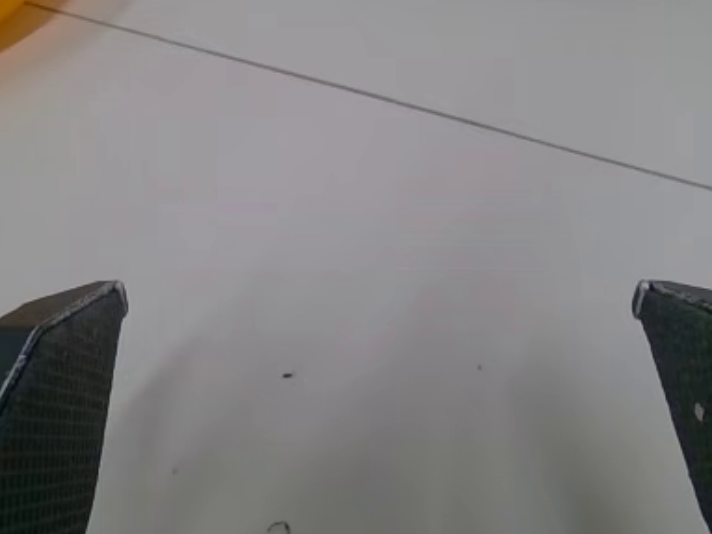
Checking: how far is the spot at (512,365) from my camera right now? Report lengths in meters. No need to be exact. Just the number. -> 0.16
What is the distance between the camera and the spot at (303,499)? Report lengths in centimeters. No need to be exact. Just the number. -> 14
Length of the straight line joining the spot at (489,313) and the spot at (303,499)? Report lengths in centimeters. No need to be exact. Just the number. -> 6
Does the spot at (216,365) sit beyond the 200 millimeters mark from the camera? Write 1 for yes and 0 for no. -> 0
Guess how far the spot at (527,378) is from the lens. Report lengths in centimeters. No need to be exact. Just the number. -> 16
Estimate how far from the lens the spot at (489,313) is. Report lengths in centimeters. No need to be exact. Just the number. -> 17
